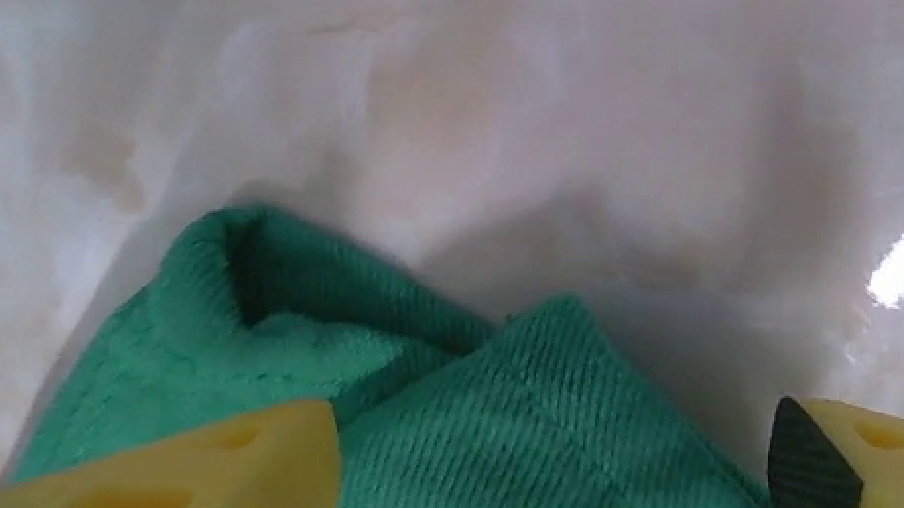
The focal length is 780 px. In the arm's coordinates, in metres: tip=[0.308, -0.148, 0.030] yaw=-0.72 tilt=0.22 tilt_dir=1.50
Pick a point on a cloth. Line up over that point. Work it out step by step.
Cloth: pixel (497, 473)
Spot straight below the gripper: (568, 397)
Offset right in the image ≈ -0.009 m
Offset up in the image ≈ -0.011 m
Image right, in the arm's axes = (cos(yaw), sin(yaw)) = (cos(-0.72), sin(-0.72)) = (0.752, -0.659)
Image up, in the arm's axes = (-sin(yaw), cos(yaw)) = (0.659, 0.752)
Move = offset right * image right + offset up * image up = -0.009 * (0.752, -0.659) + (-0.011) * (0.659, 0.752) = (-0.014, -0.002) m
New position = tip + move = (0.308, -0.148) + (-0.014, -0.002) = (0.294, -0.150) m
Length of the move = sqrt((-0.014)^2 + (-0.002)^2) = 0.014 m
Lined up before the move (within 0.02 m)? 0.014 < 0.02, so yes
